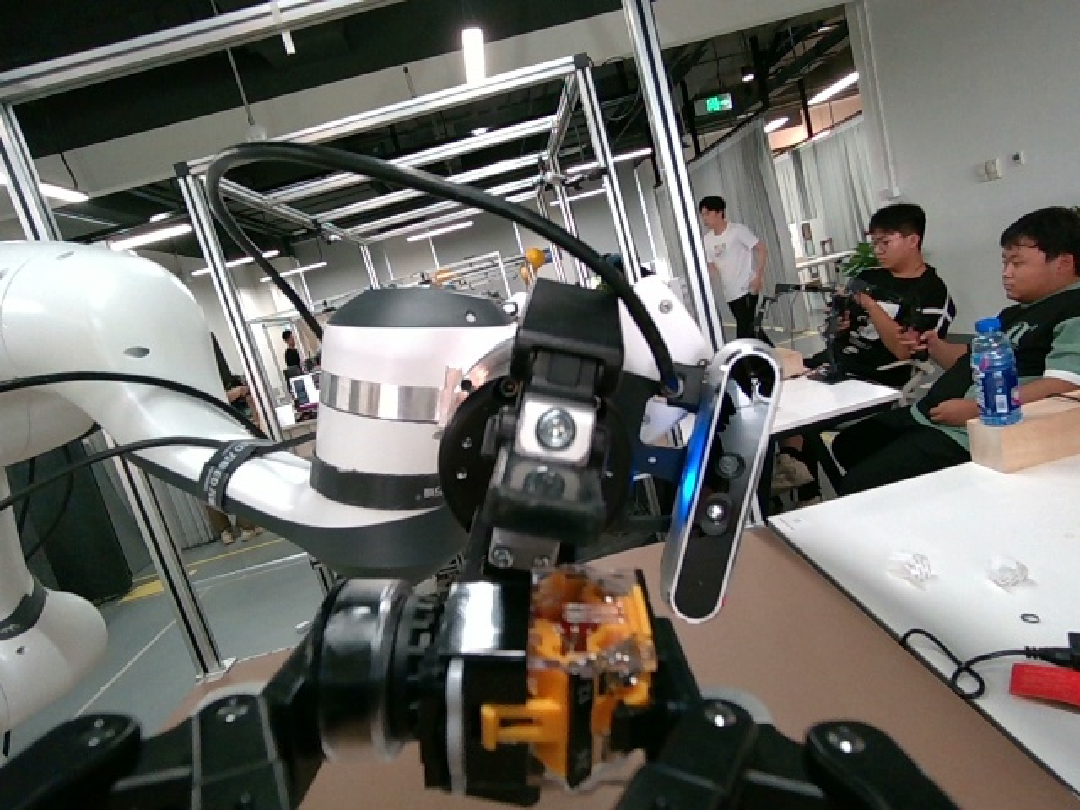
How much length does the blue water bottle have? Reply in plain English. Measured end to end, the blue water bottle is approximately 8.5 inches.
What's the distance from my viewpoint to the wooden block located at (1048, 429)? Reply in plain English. From the viewpoint of this photo, the wooden block located at (1048, 429) is 50.4 inches away.
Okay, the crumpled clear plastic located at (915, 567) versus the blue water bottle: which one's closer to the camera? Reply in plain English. Checking the crumpled clear plastic located at (915, 567) against the blue water bottle, the one with less depth is the crumpled clear plastic.
